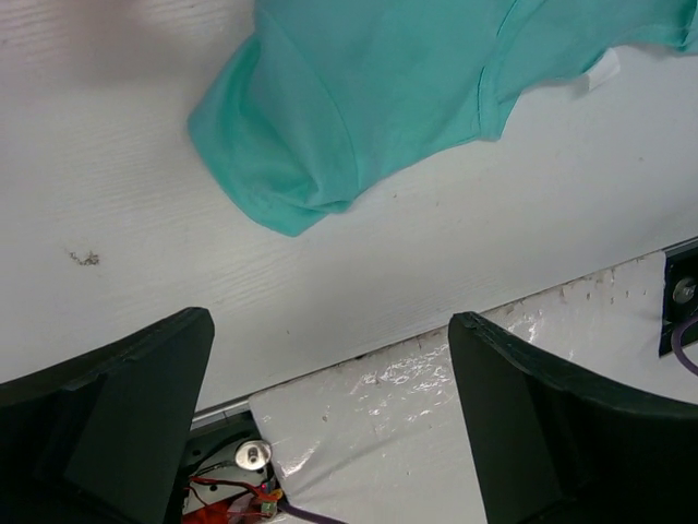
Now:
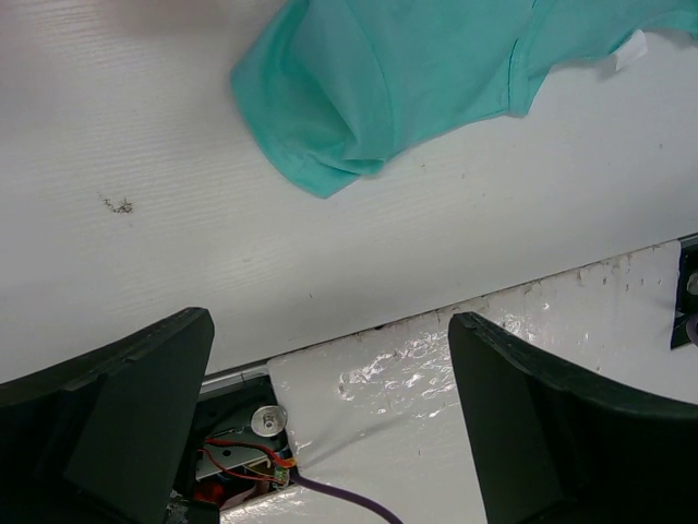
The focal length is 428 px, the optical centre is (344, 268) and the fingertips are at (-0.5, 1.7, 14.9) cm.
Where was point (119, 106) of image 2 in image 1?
[77, 160]
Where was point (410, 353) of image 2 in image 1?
[392, 379]
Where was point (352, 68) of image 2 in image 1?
[309, 114]
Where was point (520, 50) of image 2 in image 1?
[488, 77]
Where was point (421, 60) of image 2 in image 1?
[383, 97]
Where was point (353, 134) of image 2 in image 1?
[314, 181]
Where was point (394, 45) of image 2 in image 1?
[352, 86]
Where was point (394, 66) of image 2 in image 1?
[353, 107]
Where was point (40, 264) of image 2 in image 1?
[9, 320]
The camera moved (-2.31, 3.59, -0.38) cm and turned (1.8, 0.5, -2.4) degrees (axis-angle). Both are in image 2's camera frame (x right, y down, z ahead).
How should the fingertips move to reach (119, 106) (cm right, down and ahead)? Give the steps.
Match in image 1: (77, 160)
Lens distortion: small
Without the rotation = (77, 160) rotated by (-1.8, -0.5, 2.4) degrees = (78, 163)
Shift in y = 163 - 106 = 57 px
Pixels from centre = 163 - 268 = -105 px
Depth = (focal length * move down - pixels from centre * move ahead) / shift = (428 * 3.59 - (-105) * (-0.38)) / 57 = (1536.52 - 39.9) / 57 = 1496.62 / 57 = 26.3 cm
Right of the camera ~ -14.0 cm
Down from the camera ~ -10.1 cm
Offset = (right, down, depth) - fingertips = (-14.0, -10.1, 26.3) - (-0.5, 1.7, 14.9) = (-13.5, -11.8, 11.4) cm
Is that point where the fingertips would close? no
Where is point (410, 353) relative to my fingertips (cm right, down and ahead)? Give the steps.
Match in image 1: (392, 379)
Lens distortion: small
Without the rotation = (392, 379) rotated by (-1.8, -0.5, 2.4) degrees = (384, 395)
Shift in y = 395 - 353 = 42 px
Pixels from centre = 395 - 268 = 127 px
Depth = (focal length * move down - pixels from centre * move ahead) / shift = (428 * 3.59 - 127 * (-0.38)) / 42 = (1536.52 - (-48.26)) / 42 = 1584.78 / 42 = 37.7 cm
Right of the camera = (x - centre x) * depth / focal length = (410 - 344) * 37.7 / 428 = 5.8 cm
Down from the camera = (y - centre y) * depth / focal length = (353 - 268) * 37.7 / 428 = 7.5 cm
Offset = (right, down, depth) - fingertips = (5.8, 7.5, 37.7) - (-0.5, 1.7, 14.9) = (6.3, 5.8, 22.8) cm
Is that point where the fingertips would close? no
